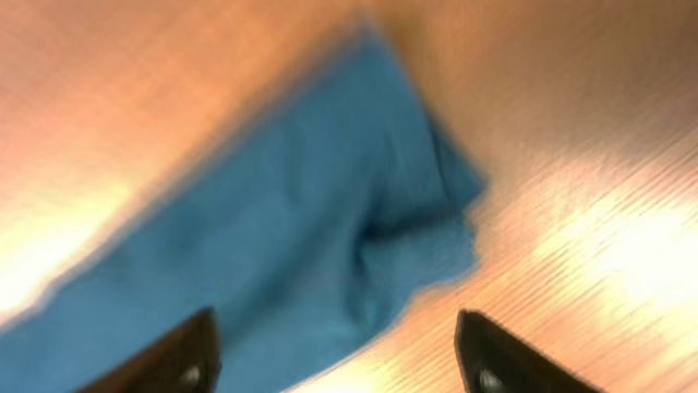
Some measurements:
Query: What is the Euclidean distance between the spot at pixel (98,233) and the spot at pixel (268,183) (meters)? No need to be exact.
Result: Estimated: 0.12 meters.
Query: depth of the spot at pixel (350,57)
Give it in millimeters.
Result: Looks like 204 millimeters.
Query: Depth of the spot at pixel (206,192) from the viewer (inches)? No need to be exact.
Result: It's roughly 9 inches from the lens.
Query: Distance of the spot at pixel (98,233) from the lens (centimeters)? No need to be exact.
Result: 23 centimeters, roughly.
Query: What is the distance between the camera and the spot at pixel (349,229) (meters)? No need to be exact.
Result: Estimated at 0.22 meters.
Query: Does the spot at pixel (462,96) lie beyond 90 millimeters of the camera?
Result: Yes
